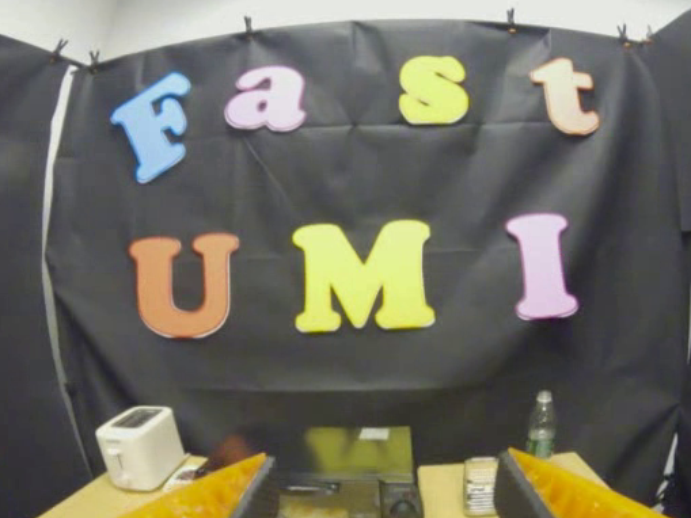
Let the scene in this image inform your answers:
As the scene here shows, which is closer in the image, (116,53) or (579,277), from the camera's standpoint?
(579,277)

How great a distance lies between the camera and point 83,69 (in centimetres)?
107.6

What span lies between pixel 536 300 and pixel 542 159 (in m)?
0.423

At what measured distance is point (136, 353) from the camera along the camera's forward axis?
3.373 ft

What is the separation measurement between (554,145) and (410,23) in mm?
584

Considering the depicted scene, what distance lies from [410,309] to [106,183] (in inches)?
36.50

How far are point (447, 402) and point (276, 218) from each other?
26.23 inches

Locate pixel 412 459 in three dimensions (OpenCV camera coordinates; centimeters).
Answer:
(9.9, 35.0, 59.7)

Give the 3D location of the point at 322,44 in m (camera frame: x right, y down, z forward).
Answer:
(-0.079, -0.707, 1.105)

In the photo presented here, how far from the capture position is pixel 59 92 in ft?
3.247

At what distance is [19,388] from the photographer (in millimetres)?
815

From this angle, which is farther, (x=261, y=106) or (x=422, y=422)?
(x=261, y=106)

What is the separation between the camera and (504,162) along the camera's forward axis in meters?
1.030

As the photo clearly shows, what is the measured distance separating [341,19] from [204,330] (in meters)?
1.096

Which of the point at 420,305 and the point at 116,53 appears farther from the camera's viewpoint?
the point at 116,53

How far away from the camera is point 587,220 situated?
97.1 centimetres

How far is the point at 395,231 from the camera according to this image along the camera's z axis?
41.62 inches

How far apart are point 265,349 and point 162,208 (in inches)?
19.87

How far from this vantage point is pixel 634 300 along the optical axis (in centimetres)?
94.7

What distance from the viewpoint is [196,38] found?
115.9 centimetres

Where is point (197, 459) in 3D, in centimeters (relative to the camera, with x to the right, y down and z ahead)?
(-39.3, 56.9, 95.2)
